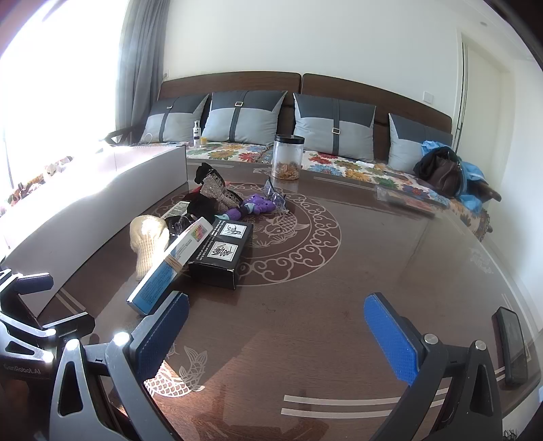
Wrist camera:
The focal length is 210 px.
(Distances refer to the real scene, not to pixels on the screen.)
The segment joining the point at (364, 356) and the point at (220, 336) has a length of fifteen centimetres.
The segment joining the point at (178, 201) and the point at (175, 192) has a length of five centimetres.
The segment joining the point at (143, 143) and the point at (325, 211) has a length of one hundred seventy centimetres.
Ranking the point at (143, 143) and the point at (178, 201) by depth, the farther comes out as the point at (143, 143).
